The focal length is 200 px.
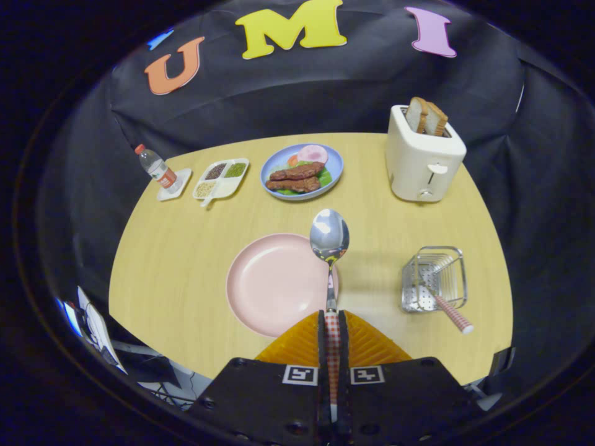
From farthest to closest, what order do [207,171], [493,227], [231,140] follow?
[231,140] → [207,171] → [493,227]

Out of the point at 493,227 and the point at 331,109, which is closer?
the point at 493,227

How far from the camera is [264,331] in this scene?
0.28 m

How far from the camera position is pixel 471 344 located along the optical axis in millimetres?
185

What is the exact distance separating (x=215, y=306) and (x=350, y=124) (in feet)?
2.49

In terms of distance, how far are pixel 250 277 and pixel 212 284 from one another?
0.09 metres

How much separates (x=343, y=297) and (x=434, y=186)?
29.8 centimetres

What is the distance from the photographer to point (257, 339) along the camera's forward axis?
29.0 centimetres

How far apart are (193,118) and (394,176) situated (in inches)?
32.05

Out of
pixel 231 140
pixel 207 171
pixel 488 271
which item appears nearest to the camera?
pixel 488 271

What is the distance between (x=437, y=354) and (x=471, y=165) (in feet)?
3.04

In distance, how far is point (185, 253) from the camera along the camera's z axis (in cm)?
42.4

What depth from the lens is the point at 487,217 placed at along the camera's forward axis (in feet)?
1.07

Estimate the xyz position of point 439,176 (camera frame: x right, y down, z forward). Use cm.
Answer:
(25.6, -10.3, 29.2)

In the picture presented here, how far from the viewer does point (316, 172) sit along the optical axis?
0.44 meters

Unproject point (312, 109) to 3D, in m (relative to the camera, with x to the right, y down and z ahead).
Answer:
(0.028, -0.463, 0.601)

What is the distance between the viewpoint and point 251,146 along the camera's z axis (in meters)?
0.63

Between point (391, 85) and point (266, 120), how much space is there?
471 millimetres

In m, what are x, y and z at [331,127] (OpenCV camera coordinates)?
(0.110, -0.412, 0.661)

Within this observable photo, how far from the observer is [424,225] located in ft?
1.16

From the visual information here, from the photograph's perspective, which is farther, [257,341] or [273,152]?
[273,152]

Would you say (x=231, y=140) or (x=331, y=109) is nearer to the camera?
(x=331, y=109)

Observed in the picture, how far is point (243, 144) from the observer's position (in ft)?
2.15
